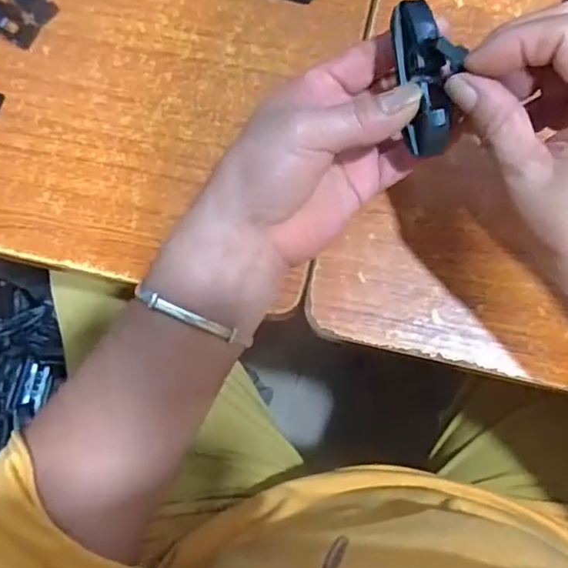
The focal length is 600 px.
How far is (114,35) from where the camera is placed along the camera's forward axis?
42.7cm

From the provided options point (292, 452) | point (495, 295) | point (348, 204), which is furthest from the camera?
point (292, 452)

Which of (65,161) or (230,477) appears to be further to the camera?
(230,477)

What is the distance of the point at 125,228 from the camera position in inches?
15.68

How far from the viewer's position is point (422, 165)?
38.7 cm

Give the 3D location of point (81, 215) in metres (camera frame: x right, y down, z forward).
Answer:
(-0.130, -0.044, 0.400)

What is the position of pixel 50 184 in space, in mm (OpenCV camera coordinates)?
(-153, -65, 408)

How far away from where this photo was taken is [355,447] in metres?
0.945

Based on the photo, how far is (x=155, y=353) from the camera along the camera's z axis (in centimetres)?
29.6

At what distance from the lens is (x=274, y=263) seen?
1.006 ft

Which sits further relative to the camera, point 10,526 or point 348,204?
point 348,204

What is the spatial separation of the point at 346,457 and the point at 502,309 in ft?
2.075

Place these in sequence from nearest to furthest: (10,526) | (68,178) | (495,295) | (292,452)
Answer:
(10,526)
(495,295)
(68,178)
(292,452)

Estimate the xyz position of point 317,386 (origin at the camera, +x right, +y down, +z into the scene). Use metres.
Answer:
(0.054, 0.163, 0.954)

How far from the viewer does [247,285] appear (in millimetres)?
305

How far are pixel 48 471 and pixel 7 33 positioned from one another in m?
0.309

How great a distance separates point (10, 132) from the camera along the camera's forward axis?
1.376 ft

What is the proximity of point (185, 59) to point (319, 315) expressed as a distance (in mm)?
197

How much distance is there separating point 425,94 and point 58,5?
289 millimetres

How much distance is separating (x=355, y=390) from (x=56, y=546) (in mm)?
713

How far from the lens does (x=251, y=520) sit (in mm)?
403

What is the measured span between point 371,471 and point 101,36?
36.7cm

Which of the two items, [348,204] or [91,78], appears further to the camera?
[91,78]
